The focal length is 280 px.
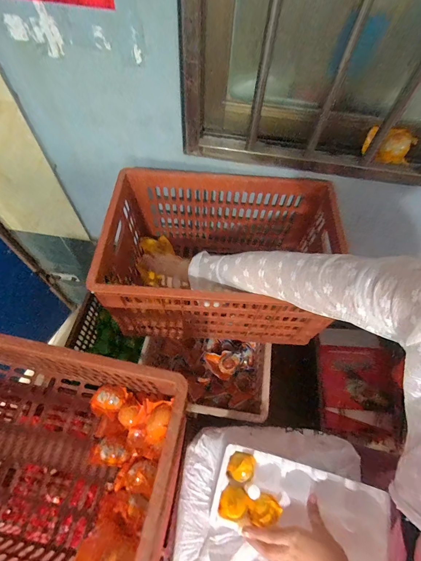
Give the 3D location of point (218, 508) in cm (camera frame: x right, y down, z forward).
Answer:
(1.3, 39.0, 47.3)

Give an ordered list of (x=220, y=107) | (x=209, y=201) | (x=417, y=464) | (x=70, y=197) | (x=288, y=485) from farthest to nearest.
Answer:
(x=70, y=197) → (x=209, y=201) → (x=220, y=107) → (x=288, y=485) → (x=417, y=464)

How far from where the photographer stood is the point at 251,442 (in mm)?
551

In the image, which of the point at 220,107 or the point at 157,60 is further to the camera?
the point at 220,107

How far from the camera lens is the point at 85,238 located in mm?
932

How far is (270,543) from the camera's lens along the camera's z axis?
0.435 meters

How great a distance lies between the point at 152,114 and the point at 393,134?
1.558ft

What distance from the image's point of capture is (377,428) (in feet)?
3.434

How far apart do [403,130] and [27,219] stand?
1021mm

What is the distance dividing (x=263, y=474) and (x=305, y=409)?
0.651 metres

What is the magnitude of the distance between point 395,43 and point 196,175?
40.0 cm

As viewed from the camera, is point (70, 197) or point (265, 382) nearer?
point (265, 382)

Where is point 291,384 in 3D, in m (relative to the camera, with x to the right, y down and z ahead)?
(0.328, 0.424, 1.122)

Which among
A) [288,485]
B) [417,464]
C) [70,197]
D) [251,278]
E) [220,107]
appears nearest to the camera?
[417,464]

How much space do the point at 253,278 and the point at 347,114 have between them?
40.7 centimetres

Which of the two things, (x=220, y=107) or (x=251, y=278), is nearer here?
(x=251, y=278)

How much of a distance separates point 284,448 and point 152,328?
1.236 ft

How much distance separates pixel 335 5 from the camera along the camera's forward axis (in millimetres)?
433

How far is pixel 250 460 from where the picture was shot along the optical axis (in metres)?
0.499

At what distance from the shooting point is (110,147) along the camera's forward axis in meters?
0.610

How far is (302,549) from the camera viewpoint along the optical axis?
0.423 metres

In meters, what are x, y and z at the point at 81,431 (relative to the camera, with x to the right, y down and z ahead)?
(-0.265, 0.310, 0.567)

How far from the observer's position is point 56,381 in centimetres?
60.1
